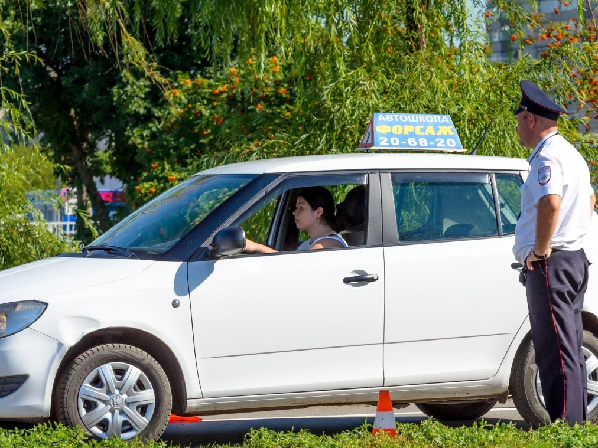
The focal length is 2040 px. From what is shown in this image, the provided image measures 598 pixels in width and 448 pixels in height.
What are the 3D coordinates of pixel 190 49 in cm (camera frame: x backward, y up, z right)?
(-4550, 390, -242)

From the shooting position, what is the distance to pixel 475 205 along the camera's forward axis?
13.0 metres

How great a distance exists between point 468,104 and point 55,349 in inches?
410

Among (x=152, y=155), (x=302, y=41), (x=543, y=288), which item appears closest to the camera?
(x=543, y=288)

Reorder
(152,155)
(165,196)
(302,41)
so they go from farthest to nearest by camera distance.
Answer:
(152,155) > (302,41) > (165,196)

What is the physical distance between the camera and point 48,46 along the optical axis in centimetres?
4800

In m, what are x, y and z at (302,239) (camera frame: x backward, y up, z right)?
(-14.51, -0.11, 0.03)

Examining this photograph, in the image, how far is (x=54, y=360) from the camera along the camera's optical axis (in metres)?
11.0

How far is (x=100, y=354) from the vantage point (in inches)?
440

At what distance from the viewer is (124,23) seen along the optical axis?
2578 centimetres

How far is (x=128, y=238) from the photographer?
12.6 meters

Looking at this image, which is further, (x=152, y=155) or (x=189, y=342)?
(x=152, y=155)

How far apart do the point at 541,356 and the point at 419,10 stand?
10489mm

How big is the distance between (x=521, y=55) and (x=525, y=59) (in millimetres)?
183

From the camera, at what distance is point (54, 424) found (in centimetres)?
1120

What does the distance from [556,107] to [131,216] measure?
3.28 meters

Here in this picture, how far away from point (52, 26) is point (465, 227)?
3391 cm

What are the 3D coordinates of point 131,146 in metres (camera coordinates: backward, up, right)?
(-47.37, 1.80, -3.89)

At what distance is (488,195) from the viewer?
13133mm

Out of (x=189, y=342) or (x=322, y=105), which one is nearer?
(x=189, y=342)

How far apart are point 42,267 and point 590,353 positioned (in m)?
3.48

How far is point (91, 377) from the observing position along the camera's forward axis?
11.2 m

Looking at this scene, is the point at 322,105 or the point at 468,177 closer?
the point at 468,177
